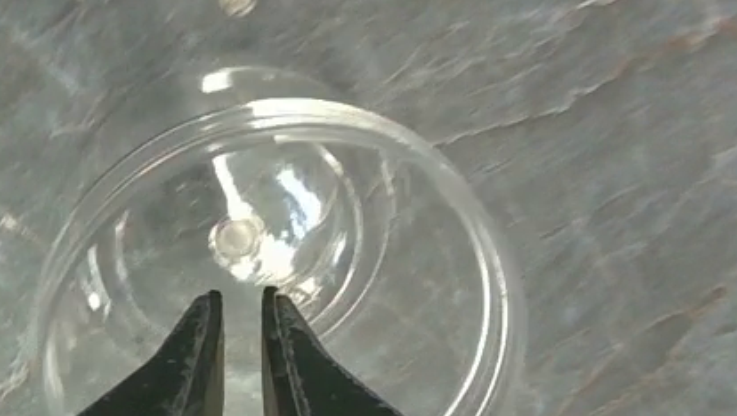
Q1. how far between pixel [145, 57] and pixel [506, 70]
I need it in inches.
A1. 3.5 inches.

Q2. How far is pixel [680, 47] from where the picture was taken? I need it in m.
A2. 0.215 metres.

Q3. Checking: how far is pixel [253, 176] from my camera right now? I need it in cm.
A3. 18.0 centimetres.

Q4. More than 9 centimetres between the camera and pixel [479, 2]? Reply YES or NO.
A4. YES.

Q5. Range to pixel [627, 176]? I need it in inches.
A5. 8.7 inches.

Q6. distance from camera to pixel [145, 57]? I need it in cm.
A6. 16.3 centimetres.

